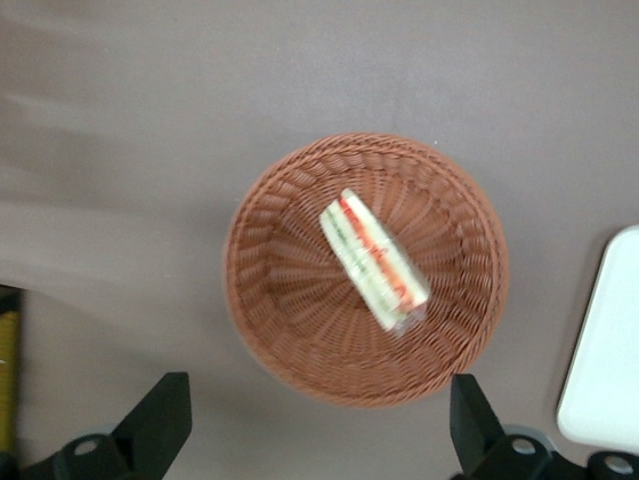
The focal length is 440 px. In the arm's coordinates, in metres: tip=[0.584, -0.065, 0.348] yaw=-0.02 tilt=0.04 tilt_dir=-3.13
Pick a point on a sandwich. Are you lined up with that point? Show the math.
Sandwich: at (375, 257)
Where the gripper would land: (353, 245)
Gap right in the picture ≈ 0.022 m
Gap up in the picture ≈ -0.008 m
Picture right, in the arm's axes = (cos(yaw), sin(yaw)) = (cos(-0.02), sin(-0.02)) = (1.000, -0.020)
Picture up, in the arm's axes = (-sin(yaw), cos(yaw)) = (0.020, 1.000)
Move = gap right * picture right + gap up * picture up = 0.022 * (1.000, -0.020) + (-0.008) * (0.020, 1.000) = (0.022, -0.008) m
Target = tip + move = (0.584, -0.065) + (0.022, -0.008) = (0.606, -0.073) m
Distance to move = sqrt(0.022^2 + (-0.008)^2) = 0.023 m
Lined up (within 0.02 m)? 0.023 >= 0.02, so no
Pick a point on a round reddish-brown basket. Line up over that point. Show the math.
Round reddish-brown basket: at (263, 302)
Where the gripper would land: (353, 245)
Gap right in the picture ≈ -0.105 m
Gap up in the picture ≈ -0.074 m
Picture right, in the arm's axes = (cos(yaw), sin(yaw)) = (cos(-0.02), sin(-0.02)) = (1.000, -0.020)
Picture up, in the arm's axes = (-sin(yaw), cos(yaw)) = (0.020, 1.000)
Move = gap right * picture right + gap up * picture up = -0.105 * (1.000, -0.020) + (-0.074) * (0.020, 1.000) = (-0.106, -0.072) m
Target = tip + move = (0.584, -0.065) + (-0.106, -0.072) = (0.478, -0.137) m
Distance to move = sqrt((-0.106)^2 + (-0.072)^2) = 0.128 m
Lined up already (within 0.02 m)? 0.128 >= 0.02, so no
